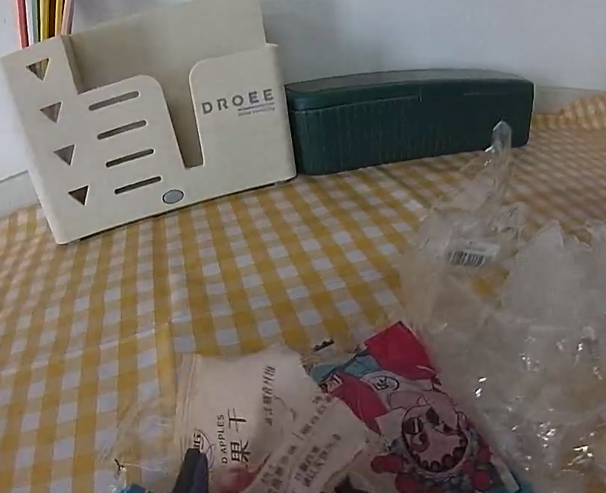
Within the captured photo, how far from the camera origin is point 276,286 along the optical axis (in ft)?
0.85

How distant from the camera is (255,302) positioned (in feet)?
0.81

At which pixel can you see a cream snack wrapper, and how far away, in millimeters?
(263, 444), 111 millimeters

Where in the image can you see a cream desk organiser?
[144, 132]

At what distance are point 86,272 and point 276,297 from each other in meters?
0.14

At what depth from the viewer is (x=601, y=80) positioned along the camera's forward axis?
53.5cm

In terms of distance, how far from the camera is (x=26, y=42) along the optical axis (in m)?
0.31

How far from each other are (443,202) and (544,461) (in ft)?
0.72

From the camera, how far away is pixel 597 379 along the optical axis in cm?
17.1

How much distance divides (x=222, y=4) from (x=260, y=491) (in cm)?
35.3

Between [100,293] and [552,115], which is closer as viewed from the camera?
[100,293]

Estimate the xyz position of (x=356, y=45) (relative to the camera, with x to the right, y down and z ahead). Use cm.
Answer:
(5.7, -21.0, 44.3)

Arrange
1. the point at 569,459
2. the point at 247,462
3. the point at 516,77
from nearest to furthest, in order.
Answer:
1. the point at 247,462
2. the point at 569,459
3. the point at 516,77

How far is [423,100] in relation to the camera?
0.38 m

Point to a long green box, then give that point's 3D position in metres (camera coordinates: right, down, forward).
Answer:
(412, 121), at (0.097, -0.113, 0.390)

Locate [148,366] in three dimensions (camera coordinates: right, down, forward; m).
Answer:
(-0.076, 0.057, 0.210)

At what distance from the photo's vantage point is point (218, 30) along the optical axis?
340mm

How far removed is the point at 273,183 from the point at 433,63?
249mm

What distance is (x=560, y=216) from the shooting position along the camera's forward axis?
1.018 ft

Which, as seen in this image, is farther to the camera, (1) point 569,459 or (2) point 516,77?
(2) point 516,77
